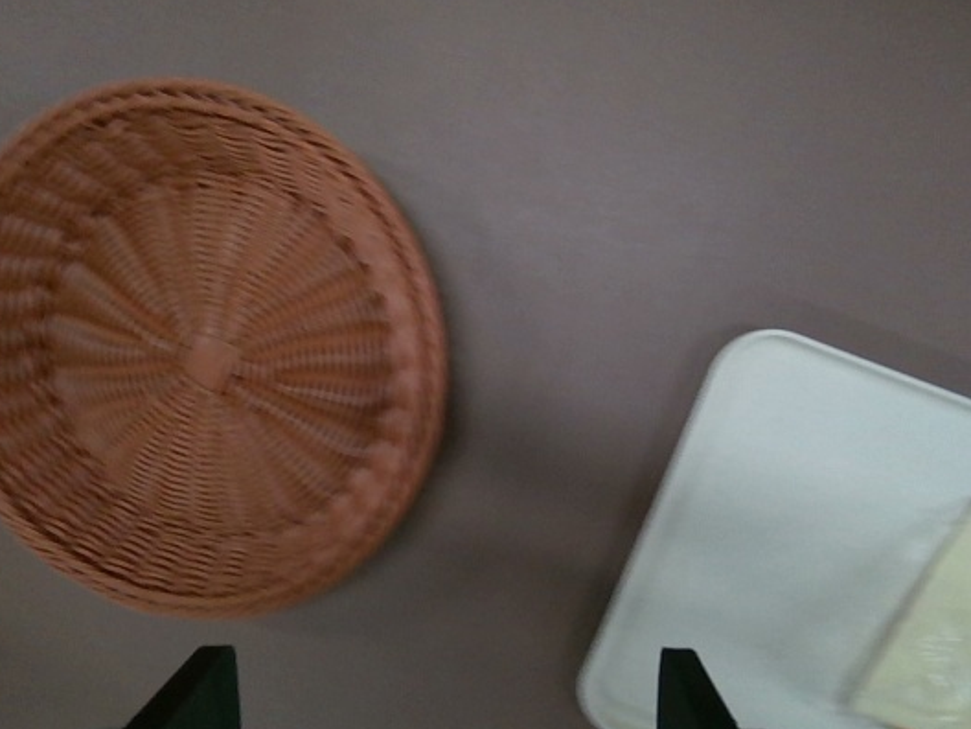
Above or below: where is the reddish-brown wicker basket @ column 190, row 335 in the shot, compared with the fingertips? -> above
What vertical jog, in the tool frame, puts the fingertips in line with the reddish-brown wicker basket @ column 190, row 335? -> up 6.2 centimeters
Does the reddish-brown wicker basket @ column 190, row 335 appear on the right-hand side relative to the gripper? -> no
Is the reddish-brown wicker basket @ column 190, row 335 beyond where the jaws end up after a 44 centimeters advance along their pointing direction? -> no
